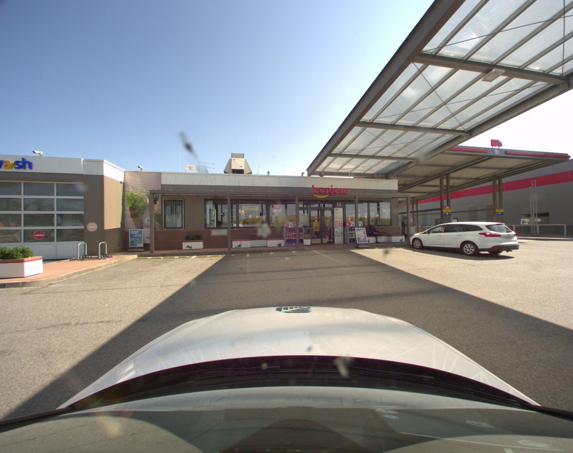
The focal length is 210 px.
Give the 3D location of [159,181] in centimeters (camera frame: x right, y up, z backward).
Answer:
(-732, 242, -1198)

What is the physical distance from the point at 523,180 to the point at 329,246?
86.2 feet

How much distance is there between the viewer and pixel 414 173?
19.7 m

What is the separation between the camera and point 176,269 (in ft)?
24.5

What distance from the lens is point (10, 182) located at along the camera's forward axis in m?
9.42

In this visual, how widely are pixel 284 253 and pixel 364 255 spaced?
379cm

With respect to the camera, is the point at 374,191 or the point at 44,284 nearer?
the point at 44,284

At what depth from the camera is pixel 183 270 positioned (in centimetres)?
723

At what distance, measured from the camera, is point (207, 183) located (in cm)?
1256

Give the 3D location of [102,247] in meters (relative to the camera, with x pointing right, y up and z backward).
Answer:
(-8.71, -1.03, -9.91)

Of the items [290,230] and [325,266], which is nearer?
[325,266]

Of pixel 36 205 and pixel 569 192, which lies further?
pixel 569 192

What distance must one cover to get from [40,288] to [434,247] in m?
14.7

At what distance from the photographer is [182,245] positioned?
12165mm

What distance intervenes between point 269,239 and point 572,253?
14.2 metres

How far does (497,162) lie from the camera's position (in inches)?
695

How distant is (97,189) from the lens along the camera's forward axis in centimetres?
986

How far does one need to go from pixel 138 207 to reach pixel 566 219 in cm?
3561

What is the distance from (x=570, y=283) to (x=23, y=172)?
749 inches

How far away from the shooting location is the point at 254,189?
517 inches

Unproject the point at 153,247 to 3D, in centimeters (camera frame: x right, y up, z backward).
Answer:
(-674, -106, -1054)

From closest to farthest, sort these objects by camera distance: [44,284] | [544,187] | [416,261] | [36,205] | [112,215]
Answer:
[44,284] < [416,261] < [112,215] < [36,205] < [544,187]

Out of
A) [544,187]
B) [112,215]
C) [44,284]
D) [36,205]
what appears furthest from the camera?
[544,187]
